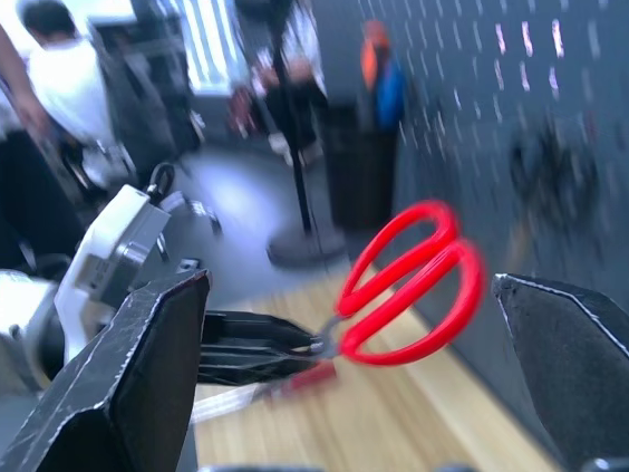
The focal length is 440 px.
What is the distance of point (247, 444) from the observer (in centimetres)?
40.0

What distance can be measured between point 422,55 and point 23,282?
0.329m

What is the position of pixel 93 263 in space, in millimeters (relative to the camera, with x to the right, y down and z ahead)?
(-113, 14, 226)

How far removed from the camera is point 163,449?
7.2 centimetres

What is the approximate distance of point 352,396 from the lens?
432mm

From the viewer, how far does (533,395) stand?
9.1 centimetres

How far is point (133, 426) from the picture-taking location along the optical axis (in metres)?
0.063

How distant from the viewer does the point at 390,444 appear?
377 millimetres

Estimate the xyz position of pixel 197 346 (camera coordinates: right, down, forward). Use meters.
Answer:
(-0.025, 0.024, 0.094)

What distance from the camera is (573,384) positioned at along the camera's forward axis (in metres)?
0.077

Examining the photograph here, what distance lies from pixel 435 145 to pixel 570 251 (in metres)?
0.156

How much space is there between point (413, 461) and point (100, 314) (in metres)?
0.272

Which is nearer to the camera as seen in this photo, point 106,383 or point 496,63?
point 106,383

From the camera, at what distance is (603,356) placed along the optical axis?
0.230 feet

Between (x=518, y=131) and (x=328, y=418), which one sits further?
(x=328, y=418)

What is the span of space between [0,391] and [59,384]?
0.242 m

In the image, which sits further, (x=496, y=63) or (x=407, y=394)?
(x=407, y=394)

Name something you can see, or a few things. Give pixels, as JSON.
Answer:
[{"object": "slim red-handled screwdriver", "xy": [291, 383]}]
